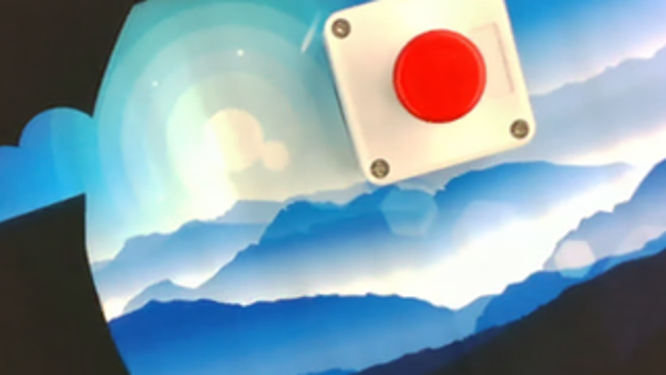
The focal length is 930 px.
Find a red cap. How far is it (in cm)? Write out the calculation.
Location: (440, 77)
Edge pixels: (440, 29), (440, 122)
Apparent span = 122 - 29 = 93 px
Real span ≈ 3.3 cm
Depth = focal length * real span / apparent span = 930 * 3.3 / 93 = 33.0 cm
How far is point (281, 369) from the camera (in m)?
0.441
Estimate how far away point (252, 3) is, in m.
0.426
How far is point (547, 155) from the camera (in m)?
0.433
